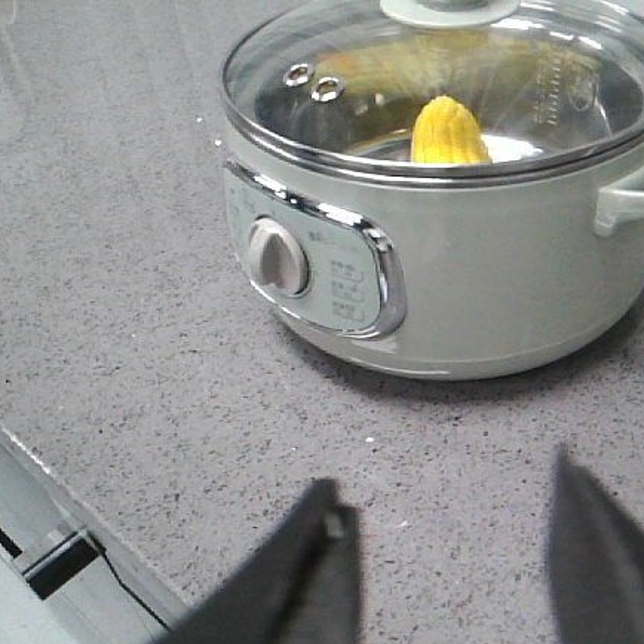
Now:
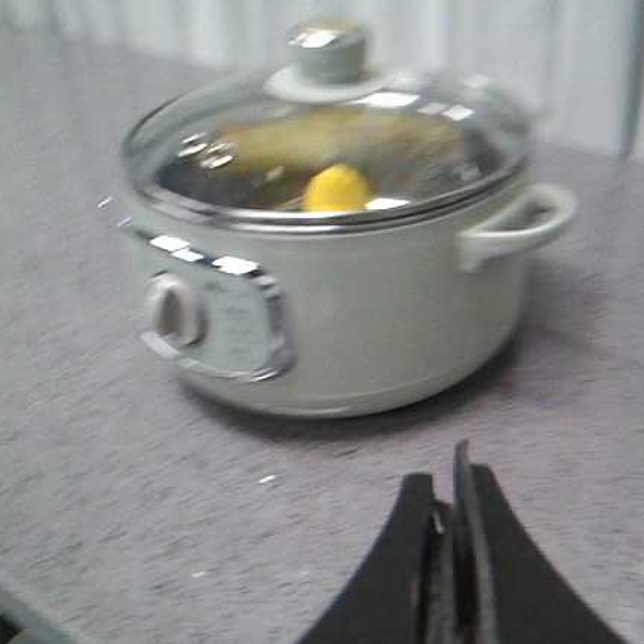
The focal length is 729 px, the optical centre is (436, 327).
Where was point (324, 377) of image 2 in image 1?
[436, 340]
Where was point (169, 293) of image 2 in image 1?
[272, 239]
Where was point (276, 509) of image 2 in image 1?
[379, 475]
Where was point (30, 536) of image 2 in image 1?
[129, 481]
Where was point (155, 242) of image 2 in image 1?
[257, 179]
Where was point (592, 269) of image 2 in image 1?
out of view
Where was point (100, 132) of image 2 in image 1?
[195, 41]
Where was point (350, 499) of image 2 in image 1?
[457, 471]
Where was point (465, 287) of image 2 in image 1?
[601, 249]
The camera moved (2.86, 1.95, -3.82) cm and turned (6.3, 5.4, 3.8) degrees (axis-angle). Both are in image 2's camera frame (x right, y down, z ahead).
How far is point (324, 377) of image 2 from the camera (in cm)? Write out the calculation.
Same point in image 1: (436, 340)
Lens distortion: small
Without the rotation = (436, 340) rotated by (-6.3, -5.4, -3.8) degrees = (370, 423)
Parallax in x = 370 - 324 = 46 px
Pixels from centre = 370 - 436 = -66 px
Depth = (focal length * move right - pixels from centre * move ahead) / parallax = (729 * 2.86 - (-66) * (-3.82)) / 46 = (2084.94 - 252.12) / 46 = 1832.82 / 46 = 39.8 cm
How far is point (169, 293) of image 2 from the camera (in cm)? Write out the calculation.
Same point in image 1: (272, 239)
Lens distortion: small
Without the rotation = (272, 239) rotated by (-6.3, -5.4, -3.8) degrees = (196, 332)
Parallax in y = 332 - 293 = 39 px
Pixels from centre = 332 - 327 = 5 px
Depth = (focal length * move down - pixels from centre * move ahead) / parallax = (729 * 1.95 - 5 * (-3.82)) / 39 = (1421.55 - (-19.1)) / 39 = 1440.65 / 39 = 36.9 cm
